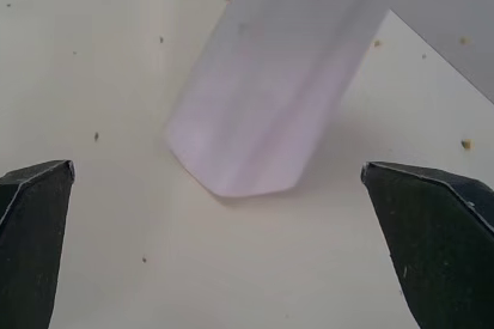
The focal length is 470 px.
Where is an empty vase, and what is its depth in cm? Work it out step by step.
Pixel: (296, 46)
Edge pixels: (231, 0), (357, 66)
Span in pixels = sqrt((357 - 231)^2 + (66 - 0)^2) = 142 px
Real span ≈ 5.5 cm
Depth = focal length * real span / span in pixels = 470 * 5.5 / 142 = 18.2 cm
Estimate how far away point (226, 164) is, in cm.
22.2
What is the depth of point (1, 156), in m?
0.232
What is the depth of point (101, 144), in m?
0.249
